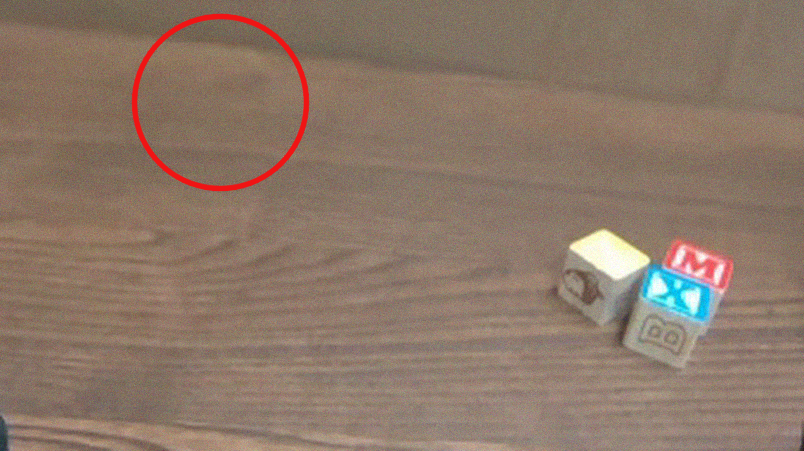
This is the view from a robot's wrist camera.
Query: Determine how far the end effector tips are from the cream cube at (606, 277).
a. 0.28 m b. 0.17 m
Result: a
